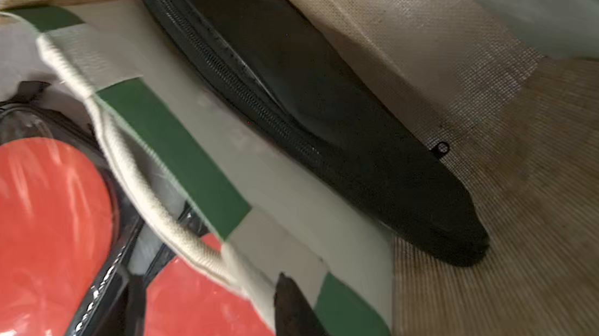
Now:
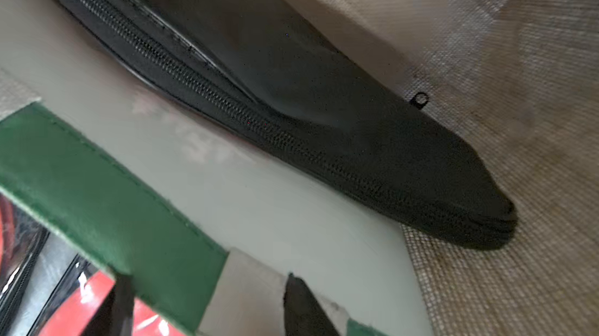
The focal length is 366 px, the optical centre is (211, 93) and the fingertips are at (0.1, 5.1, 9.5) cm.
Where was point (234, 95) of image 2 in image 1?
[271, 107]
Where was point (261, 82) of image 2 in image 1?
[293, 101]
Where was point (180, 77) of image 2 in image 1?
[233, 86]
